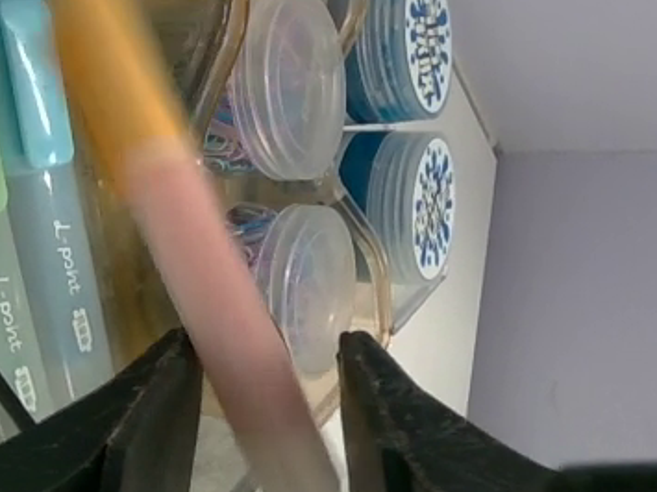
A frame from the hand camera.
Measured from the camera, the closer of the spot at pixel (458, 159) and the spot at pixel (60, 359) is the spot at pixel (60, 359).
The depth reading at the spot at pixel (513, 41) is 0.605m.
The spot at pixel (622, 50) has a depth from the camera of 0.592m.
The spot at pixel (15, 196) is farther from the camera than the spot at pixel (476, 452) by 0.091m.
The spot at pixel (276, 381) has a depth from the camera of 0.135m.
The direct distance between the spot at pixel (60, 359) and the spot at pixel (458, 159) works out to 0.460m.
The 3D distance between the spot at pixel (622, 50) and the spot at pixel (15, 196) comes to 0.541m.
